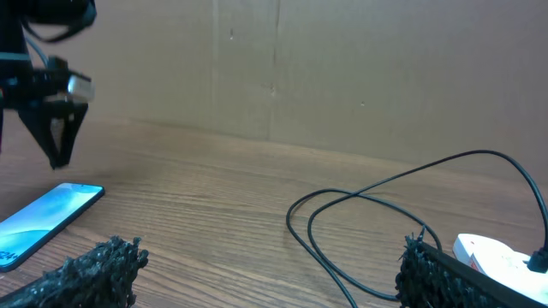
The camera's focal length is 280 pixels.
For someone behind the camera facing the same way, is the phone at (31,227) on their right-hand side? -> no
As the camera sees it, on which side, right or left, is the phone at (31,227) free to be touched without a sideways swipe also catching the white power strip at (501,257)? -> left
